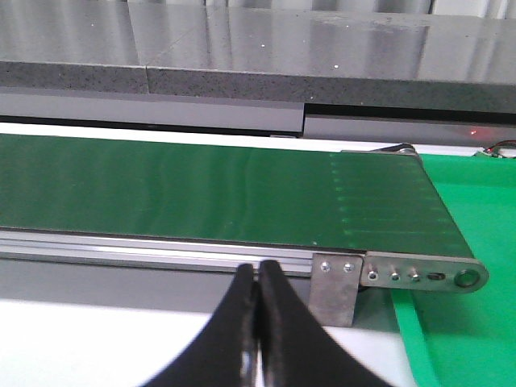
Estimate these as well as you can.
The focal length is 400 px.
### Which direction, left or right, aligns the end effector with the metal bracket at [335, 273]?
right

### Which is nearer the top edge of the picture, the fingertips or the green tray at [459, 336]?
the fingertips

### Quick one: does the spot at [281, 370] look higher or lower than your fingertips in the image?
lower

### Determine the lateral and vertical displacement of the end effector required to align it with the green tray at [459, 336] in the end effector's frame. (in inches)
right by 5.8 inches and down by 5.4 inches

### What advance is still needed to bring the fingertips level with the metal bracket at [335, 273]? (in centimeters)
13.9 centimeters

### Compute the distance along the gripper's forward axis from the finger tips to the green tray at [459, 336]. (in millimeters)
140 millimeters

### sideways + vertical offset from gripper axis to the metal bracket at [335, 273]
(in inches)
right by 2.0 inches and down by 3.3 inches

